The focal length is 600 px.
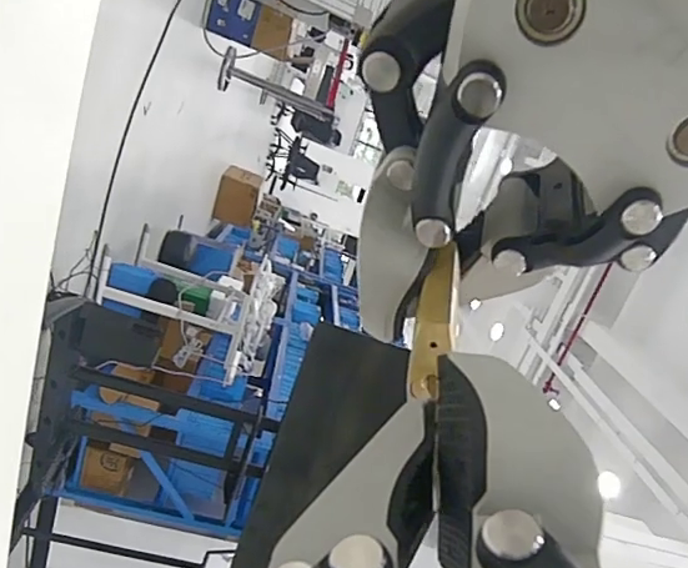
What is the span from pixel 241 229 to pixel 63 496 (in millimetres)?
3153

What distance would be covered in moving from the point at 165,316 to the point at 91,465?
0.802 meters

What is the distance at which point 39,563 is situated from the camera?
320.3 cm

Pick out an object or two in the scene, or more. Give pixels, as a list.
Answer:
- key [428, 350]

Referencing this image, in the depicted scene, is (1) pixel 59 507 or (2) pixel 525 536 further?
(1) pixel 59 507

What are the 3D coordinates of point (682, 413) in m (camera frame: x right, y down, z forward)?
(2.181, 0.804, 3.531)

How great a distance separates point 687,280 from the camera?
3991 millimetres

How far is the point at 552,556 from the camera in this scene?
0.252 feet

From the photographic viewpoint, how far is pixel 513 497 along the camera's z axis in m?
0.091

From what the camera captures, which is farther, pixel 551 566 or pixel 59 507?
pixel 59 507

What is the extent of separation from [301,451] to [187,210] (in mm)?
2721

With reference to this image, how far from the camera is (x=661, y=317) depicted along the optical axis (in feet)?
13.476

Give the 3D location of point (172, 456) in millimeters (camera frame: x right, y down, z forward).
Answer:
(-679, 691, 2396)

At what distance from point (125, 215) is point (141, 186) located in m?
0.219

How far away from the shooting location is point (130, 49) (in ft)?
8.182

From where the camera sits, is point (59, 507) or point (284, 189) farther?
point (284, 189)

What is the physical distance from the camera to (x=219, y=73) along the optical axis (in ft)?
13.361

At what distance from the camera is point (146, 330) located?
2257 millimetres
